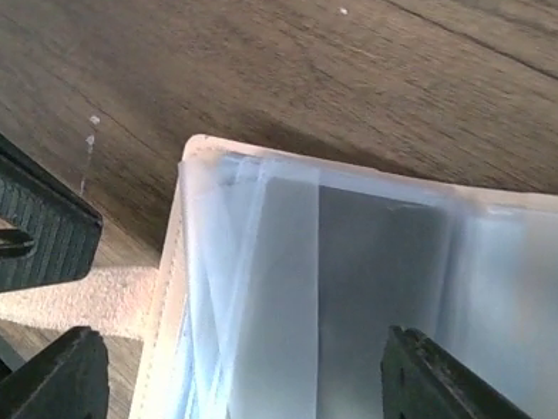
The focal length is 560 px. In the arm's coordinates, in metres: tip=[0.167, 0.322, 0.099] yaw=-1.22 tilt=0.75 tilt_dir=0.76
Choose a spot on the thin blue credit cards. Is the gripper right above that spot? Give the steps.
Thin blue credit cards: at (275, 318)
Where the gripper would land: (327, 337)
Gap right in the image ≈ -0.013 m
Gap up in the image ≈ 0.005 m
Image right, in the arm's axes = (cos(yaw), sin(yaw)) = (cos(-1.22), sin(-1.22)) = (0.344, -0.939)
Image up, in the arm's axes = (-sin(yaw), cos(yaw)) = (0.939, 0.344)
Move = gap right × image right + gap up × image up = -0.013 × (0.344, -0.939) + 0.005 × (0.939, 0.344) = (0.000, 0.014) m
New position = tip + move = (0.167, 0.322) + (0.000, 0.014) = (0.167, 0.336) m
Length of the move = √(0.000² + 0.014²) = 0.014 m
Lined up (within 0.02 m)? 0.014 < 0.02, so yes
